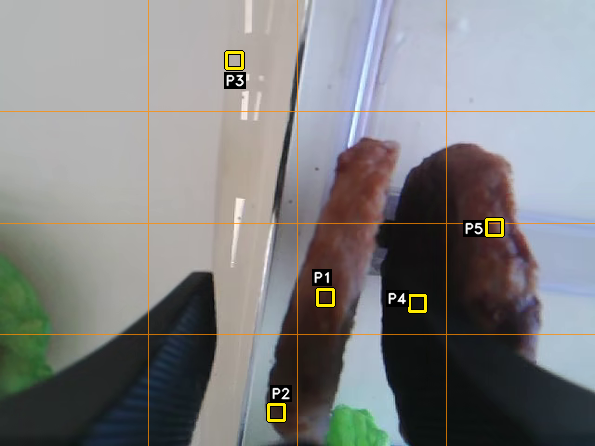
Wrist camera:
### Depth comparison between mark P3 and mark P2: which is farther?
mark P3

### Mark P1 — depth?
9.7 cm

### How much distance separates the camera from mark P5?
10.4 cm

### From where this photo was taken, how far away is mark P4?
9.8 cm

